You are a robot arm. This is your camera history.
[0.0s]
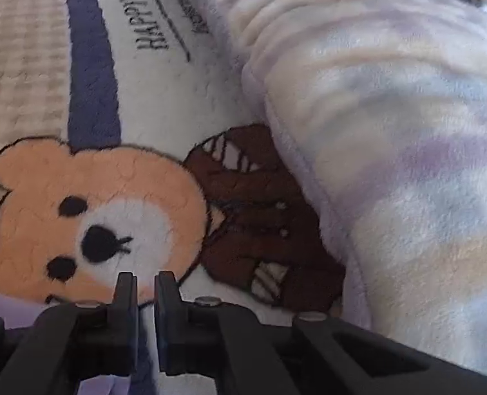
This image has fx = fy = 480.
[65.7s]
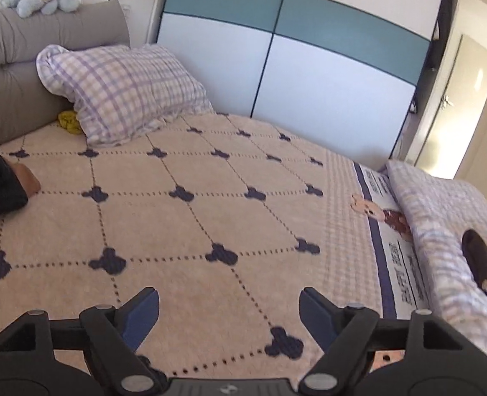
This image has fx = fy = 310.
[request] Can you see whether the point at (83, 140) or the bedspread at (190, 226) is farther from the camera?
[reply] It would be the point at (83, 140).
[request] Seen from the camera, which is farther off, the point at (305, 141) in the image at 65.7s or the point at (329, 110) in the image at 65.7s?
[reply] It's the point at (329, 110) in the image at 65.7s.
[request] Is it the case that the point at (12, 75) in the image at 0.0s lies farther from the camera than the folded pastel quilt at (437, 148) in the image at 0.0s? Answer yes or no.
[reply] yes
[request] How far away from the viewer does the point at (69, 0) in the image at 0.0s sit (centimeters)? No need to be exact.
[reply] It's about 44 cm away.
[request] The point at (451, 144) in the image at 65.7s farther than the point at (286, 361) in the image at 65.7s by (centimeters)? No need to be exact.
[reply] Looks like 252 cm.
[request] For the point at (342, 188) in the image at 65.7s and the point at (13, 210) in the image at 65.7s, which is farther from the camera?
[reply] Looks like the point at (342, 188) in the image at 65.7s.
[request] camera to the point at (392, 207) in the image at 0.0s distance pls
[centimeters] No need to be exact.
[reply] 13 cm, roughly.
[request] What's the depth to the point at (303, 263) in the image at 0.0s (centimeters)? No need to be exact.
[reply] Estimated at 23 cm.
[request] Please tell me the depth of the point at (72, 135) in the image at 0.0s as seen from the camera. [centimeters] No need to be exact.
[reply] Estimated at 28 cm.
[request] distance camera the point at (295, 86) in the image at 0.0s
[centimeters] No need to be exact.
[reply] Its depth is about 19 cm.
